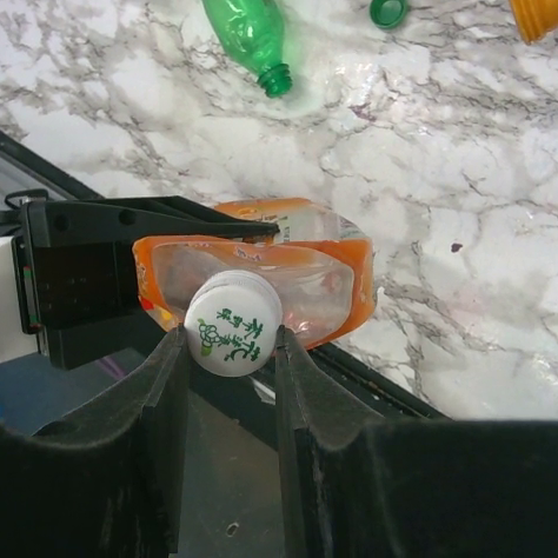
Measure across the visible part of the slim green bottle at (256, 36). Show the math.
Real size ≈ 5.7 cm
Edges: (226, 52), (283, 23)
Apparent size = √((283 − 226)² + (52 − 23)²) = 64 px
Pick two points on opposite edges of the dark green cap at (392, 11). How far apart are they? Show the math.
Real size ≈ 3.1 cm
Edges: (370, 11), (407, 11)
Apparent size = 407 − 370 = 37 px
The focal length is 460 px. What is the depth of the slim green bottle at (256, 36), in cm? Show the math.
Distance from the camera = focal length × real size ÷ apparent size = 460 × 5.7 ÷ 64 = 41.0 cm
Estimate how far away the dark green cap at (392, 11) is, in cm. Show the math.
Distance from the camera = focal length × real size ÷ apparent size = 460 × 3.1 ÷ 37 = 38.5 cm
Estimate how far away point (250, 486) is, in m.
0.542
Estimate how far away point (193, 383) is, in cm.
11.3
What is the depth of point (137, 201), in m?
0.262
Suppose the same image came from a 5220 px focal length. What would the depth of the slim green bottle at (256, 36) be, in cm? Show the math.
Distance from the camera = focal length × real size ÷ apparent size = 5220 × 5.7 ÷ 64 = 464.9 cm
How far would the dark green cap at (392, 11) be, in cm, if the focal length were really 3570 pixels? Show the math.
Distance from the camera = focal length × real size ÷ apparent size = 3570 × 3.1 ÷ 37 = 299.1 cm
